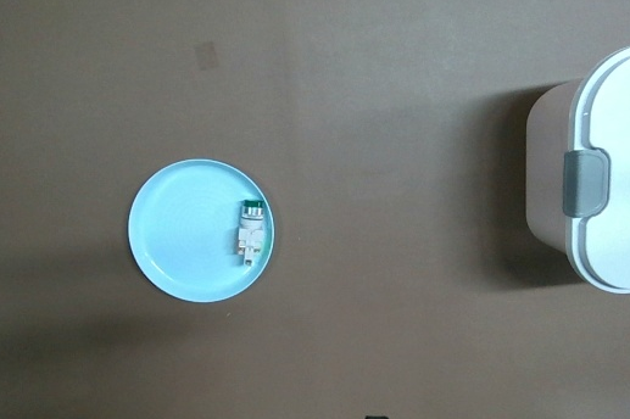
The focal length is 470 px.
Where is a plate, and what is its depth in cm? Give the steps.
Location: (184, 216)
Endpoints: (128, 230), (273, 230)
Apparent size = 273 - 128 = 145 px
Actual size ≈ 18.6 cm
Depth = focal length × actual size / apparent size = 470 × 18.6 / 145 = 60.3 cm
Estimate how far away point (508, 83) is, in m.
0.57
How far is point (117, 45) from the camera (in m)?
0.56
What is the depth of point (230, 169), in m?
0.59
